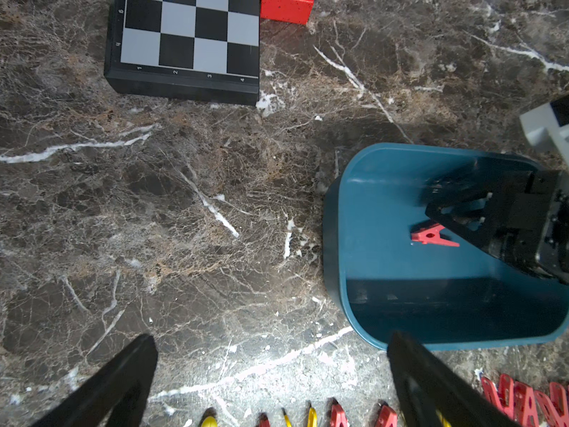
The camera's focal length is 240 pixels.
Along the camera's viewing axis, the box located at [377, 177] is 281 mm out.
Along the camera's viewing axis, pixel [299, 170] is 268 mm out.
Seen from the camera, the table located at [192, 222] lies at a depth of 235 mm.
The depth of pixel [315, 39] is 290 mm.
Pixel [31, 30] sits 216 mm from the camera.
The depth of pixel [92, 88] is 225 mm.
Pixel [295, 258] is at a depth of 256 mm.
